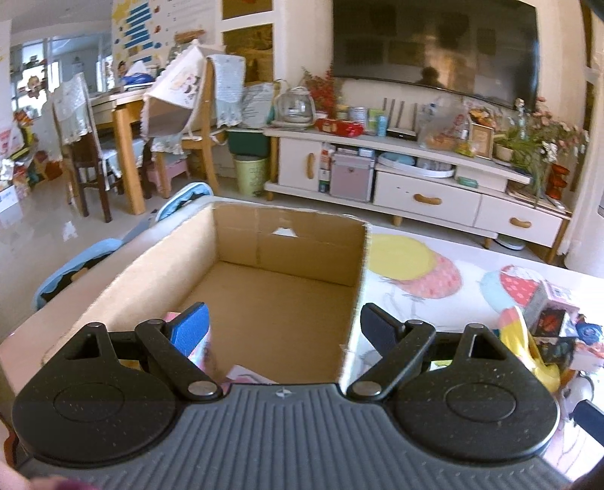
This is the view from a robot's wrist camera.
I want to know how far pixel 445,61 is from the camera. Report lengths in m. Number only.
0.914
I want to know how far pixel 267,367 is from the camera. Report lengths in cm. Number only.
26.9
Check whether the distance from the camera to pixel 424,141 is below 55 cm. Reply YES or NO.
NO
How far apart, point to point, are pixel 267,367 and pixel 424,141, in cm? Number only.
124.9
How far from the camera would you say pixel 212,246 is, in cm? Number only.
38.8
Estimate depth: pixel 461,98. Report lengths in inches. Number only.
39.1
